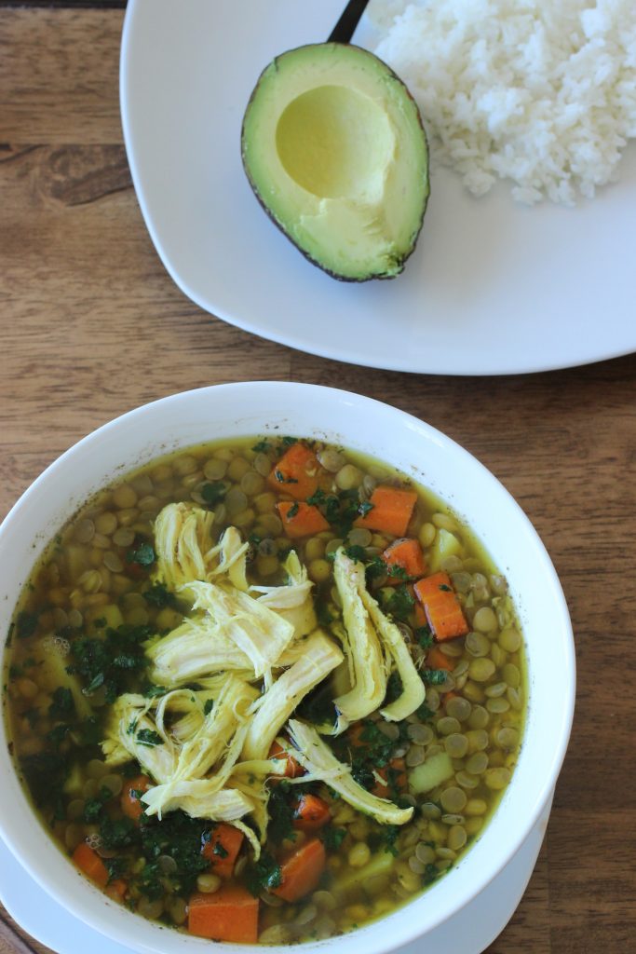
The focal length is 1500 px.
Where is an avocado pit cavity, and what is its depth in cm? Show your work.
Position in the image: (335, 143)
Opposite edges: (290, 103), (384, 185)
Size in the image = √((384 - 290)² + (185 - 103)²) = 125 px
Physical size ≈ 4.8 cm
Depth = focal length × physical size / size in the image = 1500 × 4.8 / 125 = 57.6 cm
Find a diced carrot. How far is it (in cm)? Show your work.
Position in the image: (224, 915)
Opposite edges: (188, 911), (257, 919)
Size in the image = √((257 - 188)² + (919 - 911)²) = 69 px
Physical size ≈ 2.4 cm
Depth = focal length × physical size / size in the image = 1500 × 2.4 / 69 = 52.2 cm
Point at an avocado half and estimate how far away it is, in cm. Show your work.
Position in the image: (339, 159)
Opposite edges: (301, 47), (379, 278)
Size in the image = √((379 - 301)² + (278 - 47)²) = 244 px
Physical size ≈ 9.2 cm
Depth = focal length × physical size / size in the image = 1500 × 9.2 / 244 = 56.6 cm
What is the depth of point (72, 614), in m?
0.525
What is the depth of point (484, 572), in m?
0.535
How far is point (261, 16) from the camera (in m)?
0.608
